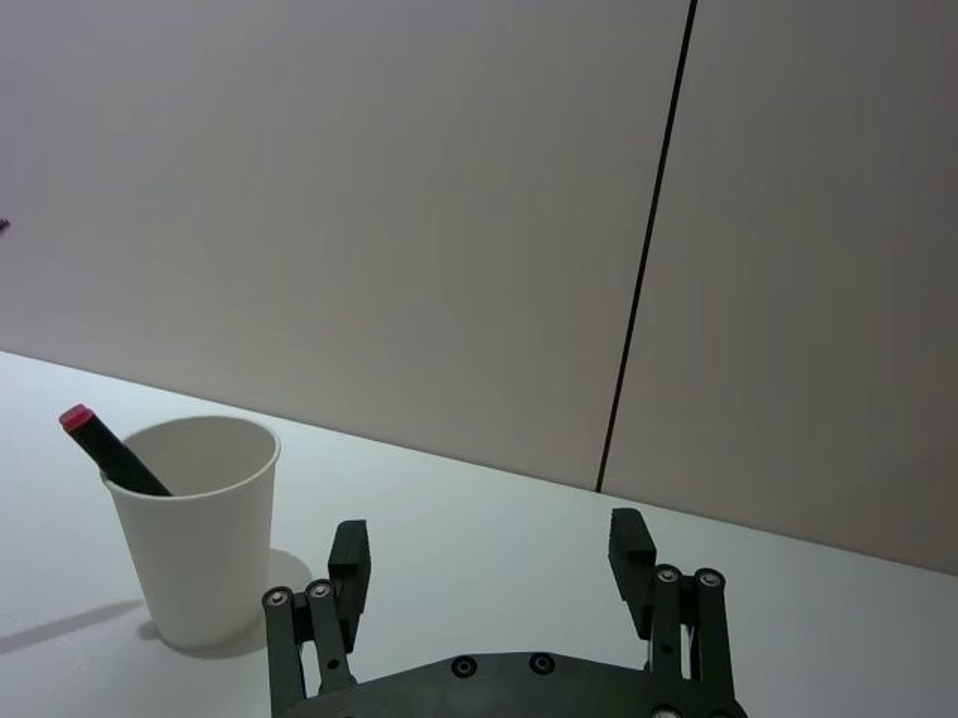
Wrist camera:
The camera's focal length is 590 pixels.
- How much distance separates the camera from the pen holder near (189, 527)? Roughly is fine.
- Approximately 29cm
